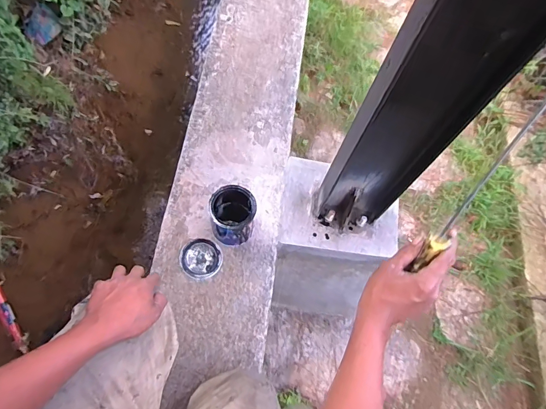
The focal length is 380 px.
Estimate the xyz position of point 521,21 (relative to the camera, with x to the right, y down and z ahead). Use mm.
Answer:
(314, -232, 526)

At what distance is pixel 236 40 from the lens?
1.25 metres

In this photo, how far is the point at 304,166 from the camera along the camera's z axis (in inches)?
43.21

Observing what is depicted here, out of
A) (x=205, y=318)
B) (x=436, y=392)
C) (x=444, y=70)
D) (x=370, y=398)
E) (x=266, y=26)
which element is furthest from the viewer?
(x=436, y=392)

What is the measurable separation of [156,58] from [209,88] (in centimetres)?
114.6

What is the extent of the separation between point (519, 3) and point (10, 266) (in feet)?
5.99

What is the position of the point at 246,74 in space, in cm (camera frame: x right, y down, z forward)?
(-8.8, -40.3, 120.1)

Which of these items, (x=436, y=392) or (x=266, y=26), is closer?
(x=266, y=26)

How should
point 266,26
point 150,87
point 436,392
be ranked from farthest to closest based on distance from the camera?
point 150,87
point 436,392
point 266,26

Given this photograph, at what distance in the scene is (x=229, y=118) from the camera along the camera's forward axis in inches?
44.25

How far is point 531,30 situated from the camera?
526 millimetres

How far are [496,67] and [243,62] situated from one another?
0.80 meters

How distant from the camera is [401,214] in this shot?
177.0 cm

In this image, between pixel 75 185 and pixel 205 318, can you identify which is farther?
pixel 75 185

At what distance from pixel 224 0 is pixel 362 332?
1.22 metres

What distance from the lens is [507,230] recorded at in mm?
1833

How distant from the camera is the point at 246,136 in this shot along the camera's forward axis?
3.623ft

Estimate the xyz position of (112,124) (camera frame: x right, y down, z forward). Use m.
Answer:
(-0.825, -0.407, 1.904)

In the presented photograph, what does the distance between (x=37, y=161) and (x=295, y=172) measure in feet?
4.51

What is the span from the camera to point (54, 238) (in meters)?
1.62

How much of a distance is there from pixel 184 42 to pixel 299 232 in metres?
1.66

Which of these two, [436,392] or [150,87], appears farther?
[150,87]

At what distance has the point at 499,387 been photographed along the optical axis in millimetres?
1525
